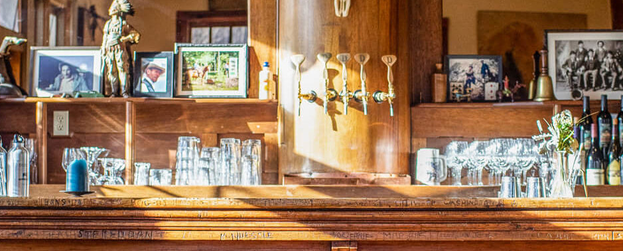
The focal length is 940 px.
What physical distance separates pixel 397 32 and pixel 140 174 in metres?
1.43

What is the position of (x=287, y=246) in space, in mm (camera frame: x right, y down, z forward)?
(-63, 320, 2497)

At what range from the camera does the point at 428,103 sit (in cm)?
472

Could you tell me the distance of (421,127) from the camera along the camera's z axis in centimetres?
471

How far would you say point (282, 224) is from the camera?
2449 millimetres

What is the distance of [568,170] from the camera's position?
2.94 meters

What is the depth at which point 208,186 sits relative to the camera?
440 centimetres

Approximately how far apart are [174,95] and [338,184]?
0.97 meters

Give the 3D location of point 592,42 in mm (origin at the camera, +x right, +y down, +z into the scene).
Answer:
(1451, -427, 4781)

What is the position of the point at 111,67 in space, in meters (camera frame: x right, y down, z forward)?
(-0.99, -0.29, 4.68)

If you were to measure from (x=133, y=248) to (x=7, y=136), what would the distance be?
2.55 m

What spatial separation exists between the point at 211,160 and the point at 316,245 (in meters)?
2.07

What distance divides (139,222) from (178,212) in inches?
4.3

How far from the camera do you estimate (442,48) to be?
189 inches

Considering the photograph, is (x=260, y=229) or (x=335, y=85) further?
(x=335, y=85)

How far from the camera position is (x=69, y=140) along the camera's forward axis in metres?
4.86

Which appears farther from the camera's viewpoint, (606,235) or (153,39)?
(153,39)

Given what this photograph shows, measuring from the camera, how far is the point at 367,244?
248 centimetres

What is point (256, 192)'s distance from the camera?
4358 millimetres

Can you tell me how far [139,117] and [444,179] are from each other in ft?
5.17

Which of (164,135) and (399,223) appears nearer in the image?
(399,223)
